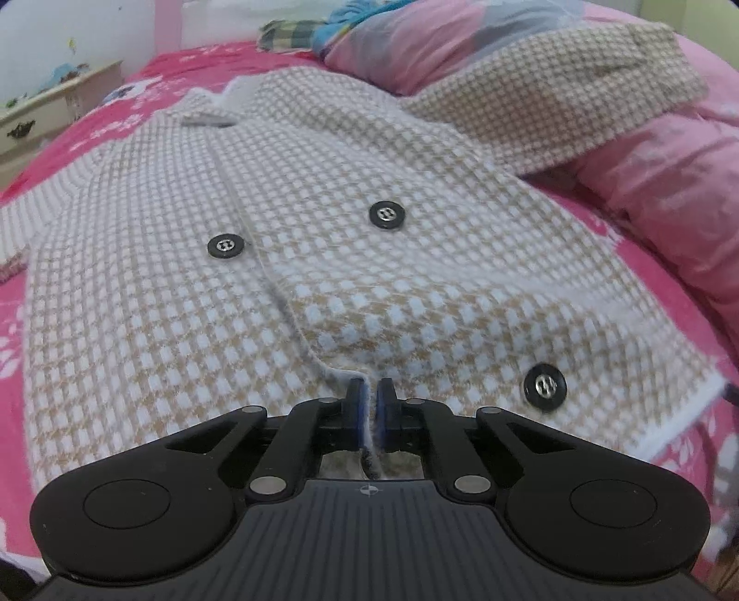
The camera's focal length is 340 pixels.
Tell me: the spot at x=189, y=320 or the spot at x=427, y=414, which is nearer the camera? Reply in plain English. The spot at x=427, y=414, it seems.
What distance separates the spot at x=430, y=435 from the spot at x=224, y=439? Reply in plain English. That's roughly 5.1 cm.
Can you tell if the spot at x=622, y=436 is closer to the camera than the spot at x=224, y=439? nope
